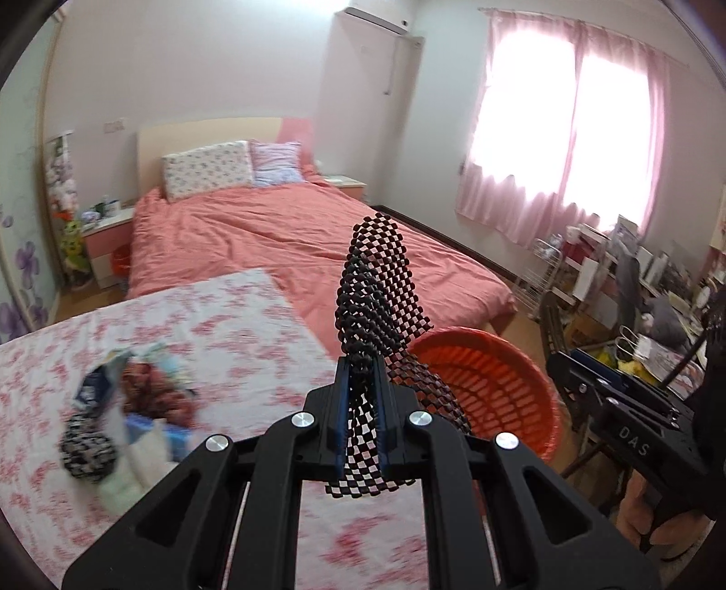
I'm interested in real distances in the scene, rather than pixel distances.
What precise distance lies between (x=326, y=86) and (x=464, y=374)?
264.2 cm

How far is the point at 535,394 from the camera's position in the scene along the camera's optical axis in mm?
377

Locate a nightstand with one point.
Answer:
[105,235]

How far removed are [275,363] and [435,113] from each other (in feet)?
9.833

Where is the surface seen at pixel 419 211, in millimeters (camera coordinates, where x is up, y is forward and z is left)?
(926, 2917, -630)

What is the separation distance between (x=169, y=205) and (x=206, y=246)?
0.735 metres

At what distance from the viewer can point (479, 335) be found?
0.434 metres

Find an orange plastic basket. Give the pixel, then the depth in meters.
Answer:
[489,381], 0.455 meters

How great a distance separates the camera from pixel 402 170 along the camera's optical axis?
290.6 centimetres

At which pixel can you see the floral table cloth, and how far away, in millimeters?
(205,326), 341 millimeters

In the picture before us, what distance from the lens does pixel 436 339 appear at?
0.417 metres

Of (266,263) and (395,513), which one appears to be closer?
(395,513)

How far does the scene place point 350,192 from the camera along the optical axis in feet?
7.985

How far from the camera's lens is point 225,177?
5.552ft

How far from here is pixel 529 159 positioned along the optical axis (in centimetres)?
183.2

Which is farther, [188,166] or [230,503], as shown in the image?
[188,166]

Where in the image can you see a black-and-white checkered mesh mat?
(375, 295)

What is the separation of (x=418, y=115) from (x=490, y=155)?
0.980 metres

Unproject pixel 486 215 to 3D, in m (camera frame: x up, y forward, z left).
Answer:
(0.740, 2.295, -1.140)

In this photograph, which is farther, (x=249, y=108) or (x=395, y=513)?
(x=249, y=108)

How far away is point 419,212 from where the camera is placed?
9.538ft
